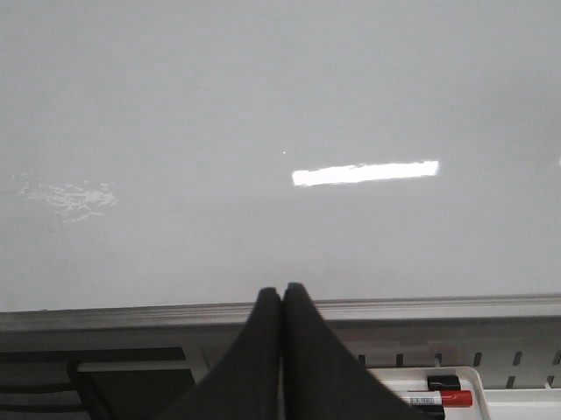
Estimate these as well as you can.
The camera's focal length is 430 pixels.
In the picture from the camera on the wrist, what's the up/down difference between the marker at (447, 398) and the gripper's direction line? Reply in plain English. Moving 10.8 inches down aligns it.
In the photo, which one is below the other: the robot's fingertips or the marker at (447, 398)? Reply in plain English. The marker at (447, 398) appears below the robot's fingertips in the photo.
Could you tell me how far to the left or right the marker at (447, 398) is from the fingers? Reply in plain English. Close to 6.7 inches to the right.
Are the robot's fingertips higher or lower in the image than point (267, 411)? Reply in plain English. In the image, the robot's fingertips appear higher than point (267, 411).
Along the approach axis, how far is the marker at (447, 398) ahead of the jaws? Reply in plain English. Around 9.5 inches forward.
